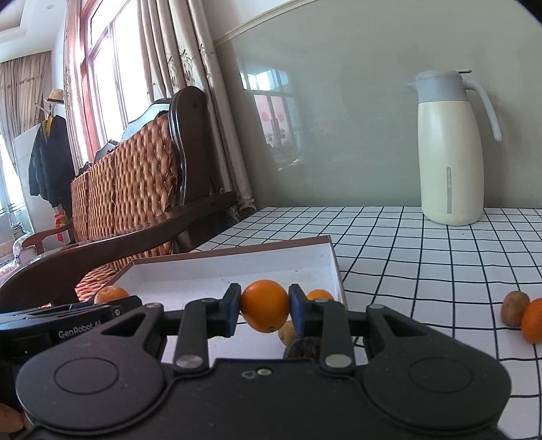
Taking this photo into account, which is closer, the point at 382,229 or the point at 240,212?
the point at 382,229

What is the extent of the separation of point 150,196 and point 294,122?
0.464 meters

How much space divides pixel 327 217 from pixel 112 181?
91.0 cm

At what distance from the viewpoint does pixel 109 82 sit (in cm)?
124.8

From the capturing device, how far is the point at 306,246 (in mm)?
337

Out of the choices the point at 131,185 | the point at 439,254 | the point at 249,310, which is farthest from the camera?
the point at 131,185

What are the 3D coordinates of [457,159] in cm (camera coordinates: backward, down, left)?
(-31.4, -11.5, -31.2)

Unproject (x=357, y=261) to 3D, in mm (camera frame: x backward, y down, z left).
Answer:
(-340, 45, -129)

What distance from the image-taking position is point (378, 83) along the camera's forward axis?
45.0 centimetres

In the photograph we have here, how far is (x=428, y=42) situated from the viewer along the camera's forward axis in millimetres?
339

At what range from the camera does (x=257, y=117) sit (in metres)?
0.661

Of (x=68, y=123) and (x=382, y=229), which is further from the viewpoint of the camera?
(x=68, y=123)

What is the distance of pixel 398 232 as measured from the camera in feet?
1.288

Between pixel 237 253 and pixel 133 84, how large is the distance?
129.2cm

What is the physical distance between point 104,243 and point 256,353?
36.8 centimetres

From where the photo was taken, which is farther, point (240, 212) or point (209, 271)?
point (240, 212)

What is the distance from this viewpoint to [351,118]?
1.714 ft

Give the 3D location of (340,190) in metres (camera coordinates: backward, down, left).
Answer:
(-0.606, -0.098, -0.185)

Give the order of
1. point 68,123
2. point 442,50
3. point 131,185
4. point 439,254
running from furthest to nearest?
point 68,123 > point 131,185 > point 442,50 > point 439,254

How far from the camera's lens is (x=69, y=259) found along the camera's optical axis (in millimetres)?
352

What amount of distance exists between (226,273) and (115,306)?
0.224m

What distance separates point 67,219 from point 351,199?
7.584 ft

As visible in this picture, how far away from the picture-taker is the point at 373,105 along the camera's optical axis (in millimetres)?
479
